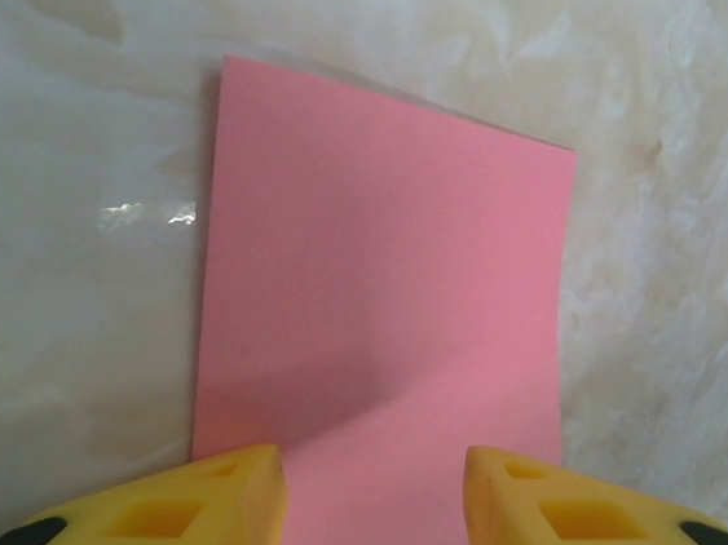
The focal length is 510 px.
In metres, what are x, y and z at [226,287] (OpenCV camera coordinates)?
(-0.022, 0.002, 0.082)

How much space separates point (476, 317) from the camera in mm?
118

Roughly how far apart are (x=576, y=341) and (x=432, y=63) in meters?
0.091

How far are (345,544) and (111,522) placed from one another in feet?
0.183

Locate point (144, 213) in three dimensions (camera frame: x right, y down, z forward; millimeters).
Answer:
(-32, -8, 73)

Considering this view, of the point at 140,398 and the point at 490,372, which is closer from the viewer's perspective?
the point at 140,398

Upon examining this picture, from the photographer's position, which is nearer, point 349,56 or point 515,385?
point 349,56

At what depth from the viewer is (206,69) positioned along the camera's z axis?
0.247 ft

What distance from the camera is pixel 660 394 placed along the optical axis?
0.188m

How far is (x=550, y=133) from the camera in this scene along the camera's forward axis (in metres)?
0.124

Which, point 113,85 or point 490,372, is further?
point 490,372

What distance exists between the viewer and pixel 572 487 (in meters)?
0.072

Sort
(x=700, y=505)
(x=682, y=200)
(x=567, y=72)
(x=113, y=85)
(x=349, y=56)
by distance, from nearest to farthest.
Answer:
(x=113, y=85)
(x=349, y=56)
(x=567, y=72)
(x=682, y=200)
(x=700, y=505)

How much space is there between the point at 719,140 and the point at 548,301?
10.7cm

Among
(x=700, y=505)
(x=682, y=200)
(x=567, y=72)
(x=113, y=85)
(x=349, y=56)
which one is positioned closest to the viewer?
(x=113, y=85)

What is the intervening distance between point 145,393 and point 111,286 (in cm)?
1.8

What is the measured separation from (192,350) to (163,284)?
0.012 meters

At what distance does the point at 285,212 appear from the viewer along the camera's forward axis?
86 mm

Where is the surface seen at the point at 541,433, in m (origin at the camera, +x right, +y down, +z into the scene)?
(0.050, 0.046, 0.143)

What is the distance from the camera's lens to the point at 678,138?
163mm

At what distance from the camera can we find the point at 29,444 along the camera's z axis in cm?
6.9

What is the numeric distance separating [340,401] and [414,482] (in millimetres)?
32

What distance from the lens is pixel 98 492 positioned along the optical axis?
0.076m
